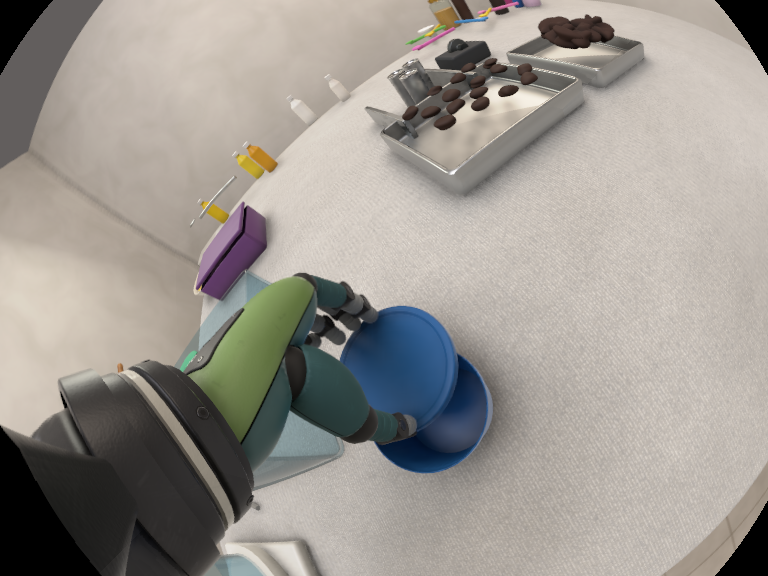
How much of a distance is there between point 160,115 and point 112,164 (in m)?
0.569

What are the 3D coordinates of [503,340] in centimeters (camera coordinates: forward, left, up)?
(22.4, -11.0, -4.8)

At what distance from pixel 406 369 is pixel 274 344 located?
122 mm

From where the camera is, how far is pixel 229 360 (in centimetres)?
7.3

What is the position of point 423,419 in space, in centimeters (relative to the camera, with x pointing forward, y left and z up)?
(16.2, -2.7, -8.9)

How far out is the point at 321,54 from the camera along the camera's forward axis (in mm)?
1312

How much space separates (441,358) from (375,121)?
60.8 cm

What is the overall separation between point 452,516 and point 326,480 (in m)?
0.156

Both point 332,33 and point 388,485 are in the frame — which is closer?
point 388,485

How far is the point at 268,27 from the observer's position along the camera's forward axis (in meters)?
1.022

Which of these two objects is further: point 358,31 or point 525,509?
point 358,31

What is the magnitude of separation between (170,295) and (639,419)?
92.15 inches

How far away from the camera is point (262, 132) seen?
5.140 feet

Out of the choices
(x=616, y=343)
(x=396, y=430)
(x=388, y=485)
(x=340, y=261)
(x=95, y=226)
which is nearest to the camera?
(x=396, y=430)

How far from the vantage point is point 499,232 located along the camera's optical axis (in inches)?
10.72

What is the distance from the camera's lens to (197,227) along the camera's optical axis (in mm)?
1813

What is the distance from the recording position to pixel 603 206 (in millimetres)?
208

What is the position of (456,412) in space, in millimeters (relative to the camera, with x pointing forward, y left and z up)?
(217, -66, -114)

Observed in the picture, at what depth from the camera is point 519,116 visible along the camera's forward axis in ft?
1.052

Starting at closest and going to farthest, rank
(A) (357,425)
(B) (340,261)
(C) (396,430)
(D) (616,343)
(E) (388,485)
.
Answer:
(A) (357,425) < (C) (396,430) < (D) (616,343) < (E) (388,485) < (B) (340,261)

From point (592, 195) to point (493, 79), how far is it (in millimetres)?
383

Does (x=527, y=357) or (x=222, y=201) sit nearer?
(x=527, y=357)

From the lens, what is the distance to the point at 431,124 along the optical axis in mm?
433
